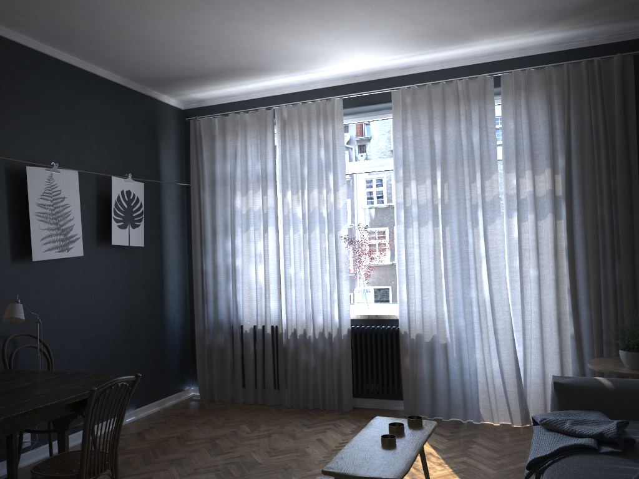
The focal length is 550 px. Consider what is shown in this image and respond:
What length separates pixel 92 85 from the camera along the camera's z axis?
4.55 metres

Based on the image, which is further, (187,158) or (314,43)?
(187,158)

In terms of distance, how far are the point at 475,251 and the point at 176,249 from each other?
2904 millimetres

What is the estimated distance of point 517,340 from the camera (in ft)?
14.3

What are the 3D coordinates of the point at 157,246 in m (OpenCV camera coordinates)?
(-1.54, -0.02, 5.26)

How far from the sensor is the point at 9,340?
361 cm

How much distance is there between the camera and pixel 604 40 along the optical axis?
14.1 ft

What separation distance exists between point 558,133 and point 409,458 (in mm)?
3089

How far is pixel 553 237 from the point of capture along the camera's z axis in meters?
4.27

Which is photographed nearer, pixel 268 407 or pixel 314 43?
pixel 314 43

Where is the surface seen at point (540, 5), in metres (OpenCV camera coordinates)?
(1.48, -1.64, 3.72)

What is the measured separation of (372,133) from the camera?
5.21 metres

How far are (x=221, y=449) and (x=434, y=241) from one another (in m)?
2.31

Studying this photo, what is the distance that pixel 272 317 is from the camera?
518 centimetres

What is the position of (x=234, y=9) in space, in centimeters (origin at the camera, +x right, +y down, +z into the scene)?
(-55, -157, 362)

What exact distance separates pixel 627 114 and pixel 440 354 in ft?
7.57

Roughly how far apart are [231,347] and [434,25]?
11.0 ft

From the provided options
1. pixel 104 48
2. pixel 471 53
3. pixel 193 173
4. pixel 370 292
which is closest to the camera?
pixel 104 48

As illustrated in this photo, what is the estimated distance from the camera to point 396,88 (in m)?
4.72

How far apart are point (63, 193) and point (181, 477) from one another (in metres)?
2.22

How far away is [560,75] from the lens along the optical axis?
4.27 meters

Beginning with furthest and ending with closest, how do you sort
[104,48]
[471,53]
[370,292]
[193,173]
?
[193,173]
[370,292]
[471,53]
[104,48]

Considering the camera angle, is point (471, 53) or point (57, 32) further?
point (471, 53)
